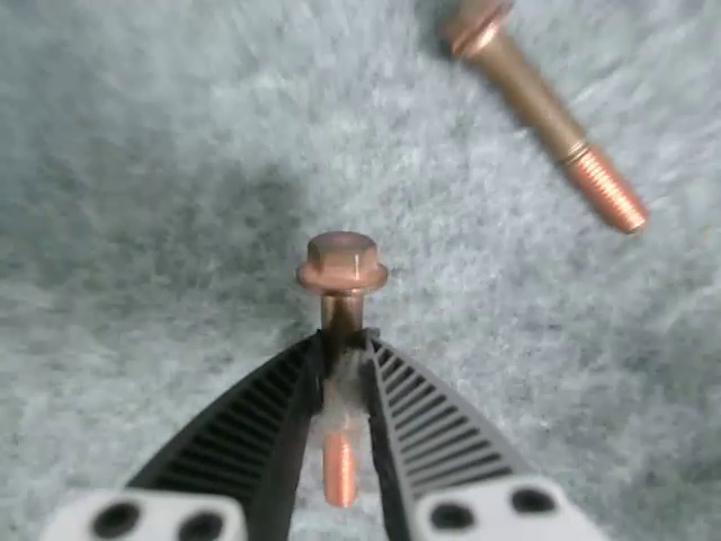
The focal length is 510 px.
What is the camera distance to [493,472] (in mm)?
82

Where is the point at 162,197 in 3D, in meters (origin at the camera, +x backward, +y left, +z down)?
(-0.147, 0.057, -0.021)

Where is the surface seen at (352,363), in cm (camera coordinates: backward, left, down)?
(-11.7, 0.2, 2.2)

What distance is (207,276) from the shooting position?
0.491 feet

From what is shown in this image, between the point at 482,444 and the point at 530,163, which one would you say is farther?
the point at 530,163

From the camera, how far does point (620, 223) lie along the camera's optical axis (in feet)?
0.456

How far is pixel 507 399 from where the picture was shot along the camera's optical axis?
152 mm

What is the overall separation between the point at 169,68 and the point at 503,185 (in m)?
0.099

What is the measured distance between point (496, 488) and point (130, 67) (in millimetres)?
139

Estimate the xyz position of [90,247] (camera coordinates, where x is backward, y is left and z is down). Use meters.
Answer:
(-0.150, 0.079, -0.006)

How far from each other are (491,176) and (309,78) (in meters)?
0.058

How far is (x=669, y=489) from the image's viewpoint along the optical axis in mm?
153

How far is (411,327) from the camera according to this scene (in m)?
0.150

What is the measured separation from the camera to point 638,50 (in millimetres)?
137

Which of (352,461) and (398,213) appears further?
(398,213)

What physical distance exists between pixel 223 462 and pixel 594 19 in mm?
140

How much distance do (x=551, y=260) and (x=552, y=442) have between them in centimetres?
5.5

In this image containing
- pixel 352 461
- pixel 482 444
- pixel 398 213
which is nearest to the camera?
pixel 482 444

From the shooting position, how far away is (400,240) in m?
0.147

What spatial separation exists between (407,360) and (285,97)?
0.080m

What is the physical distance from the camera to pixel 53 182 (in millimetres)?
148

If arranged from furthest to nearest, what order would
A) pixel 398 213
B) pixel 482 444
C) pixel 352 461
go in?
pixel 398 213 → pixel 352 461 → pixel 482 444
